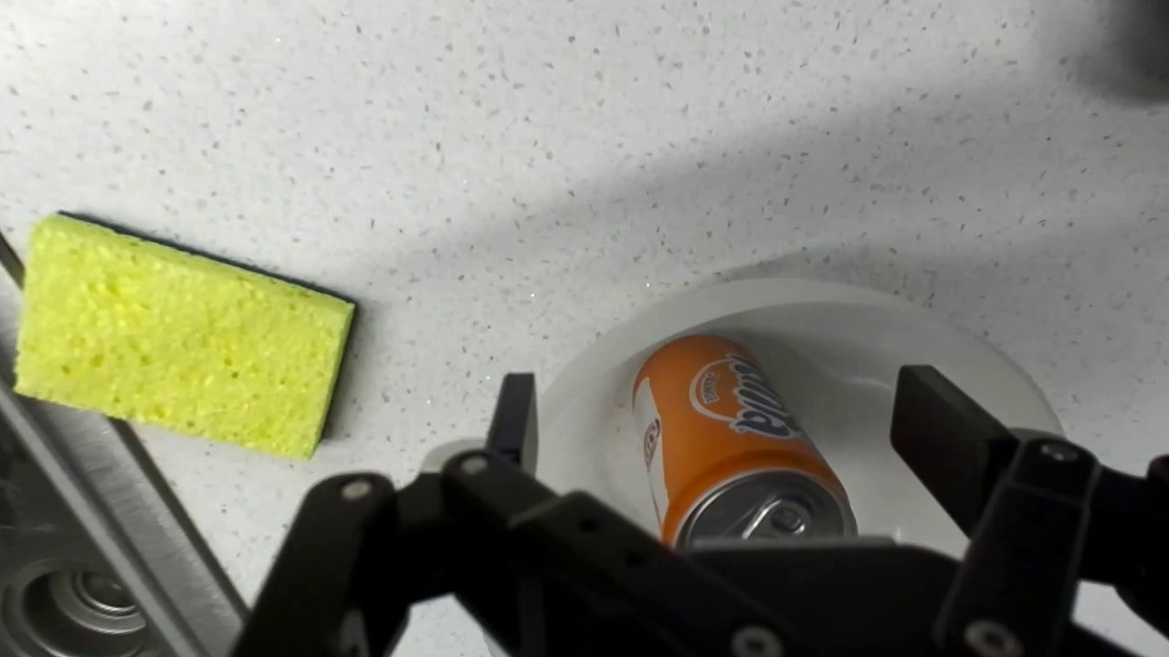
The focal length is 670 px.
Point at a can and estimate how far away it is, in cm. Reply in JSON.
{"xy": [744, 484], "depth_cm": 17.6}
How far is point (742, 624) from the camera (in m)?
0.073
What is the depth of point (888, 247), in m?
0.272
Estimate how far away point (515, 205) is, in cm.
25.8
